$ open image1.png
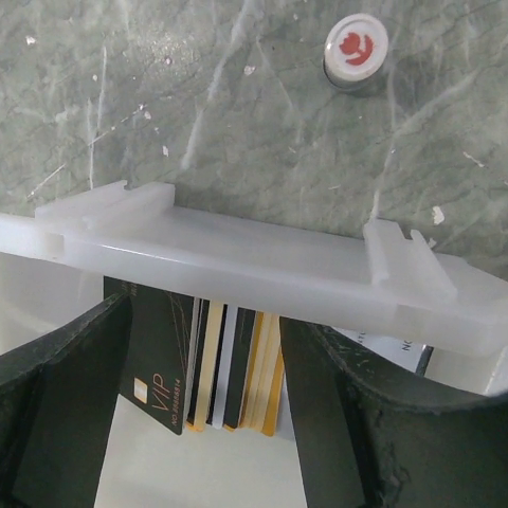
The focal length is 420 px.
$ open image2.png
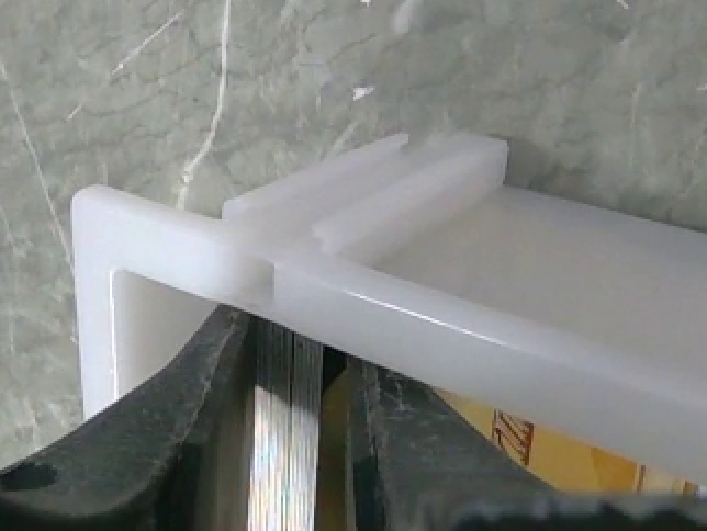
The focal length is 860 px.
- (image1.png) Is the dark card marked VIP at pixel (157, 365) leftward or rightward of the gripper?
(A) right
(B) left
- (B)
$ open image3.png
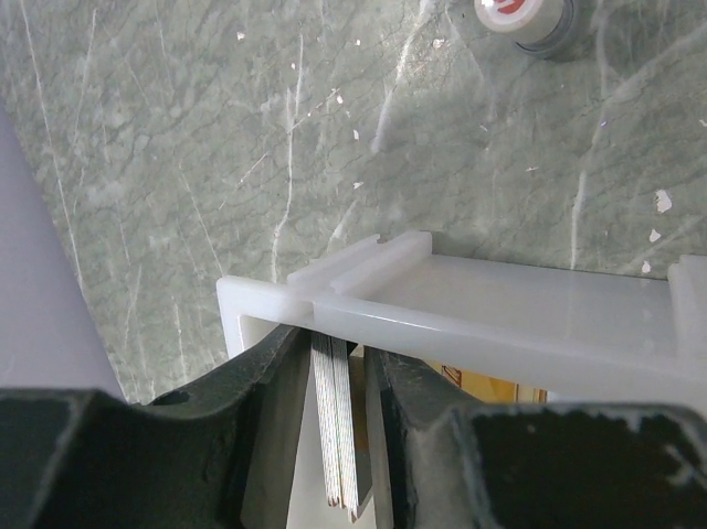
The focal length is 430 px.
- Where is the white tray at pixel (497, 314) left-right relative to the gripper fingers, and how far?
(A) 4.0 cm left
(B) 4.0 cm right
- (B)
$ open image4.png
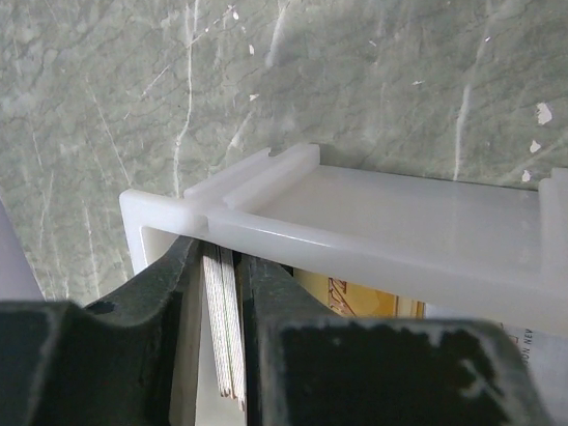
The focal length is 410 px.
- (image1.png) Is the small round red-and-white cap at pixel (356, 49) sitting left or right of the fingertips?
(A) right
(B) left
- (A)
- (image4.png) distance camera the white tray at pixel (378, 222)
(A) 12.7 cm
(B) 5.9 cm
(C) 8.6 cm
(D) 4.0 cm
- (A)
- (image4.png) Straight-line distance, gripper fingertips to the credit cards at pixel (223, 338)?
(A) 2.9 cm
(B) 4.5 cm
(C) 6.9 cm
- (B)
